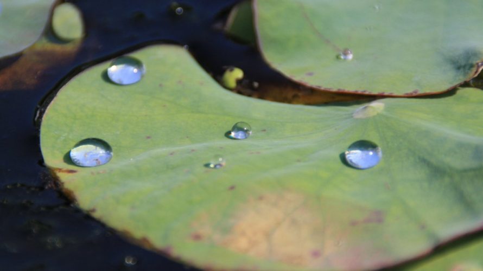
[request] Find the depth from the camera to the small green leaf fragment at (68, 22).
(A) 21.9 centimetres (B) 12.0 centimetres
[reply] (A) 21.9 centimetres
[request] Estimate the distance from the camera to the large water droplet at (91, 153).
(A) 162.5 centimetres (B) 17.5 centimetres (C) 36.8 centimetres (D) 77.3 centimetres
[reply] (B) 17.5 centimetres
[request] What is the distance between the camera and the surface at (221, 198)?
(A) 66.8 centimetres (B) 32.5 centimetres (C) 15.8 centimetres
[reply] (C) 15.8 centimetres
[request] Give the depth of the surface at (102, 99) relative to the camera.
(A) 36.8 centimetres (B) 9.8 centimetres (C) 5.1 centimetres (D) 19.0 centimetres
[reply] (D) 19.0 centimetres
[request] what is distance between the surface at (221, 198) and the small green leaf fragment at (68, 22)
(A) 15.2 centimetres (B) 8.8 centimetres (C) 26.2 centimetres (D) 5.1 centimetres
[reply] (B) 8.8 centimetres
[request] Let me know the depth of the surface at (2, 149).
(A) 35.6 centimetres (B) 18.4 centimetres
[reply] (B) 18.4 centimetres
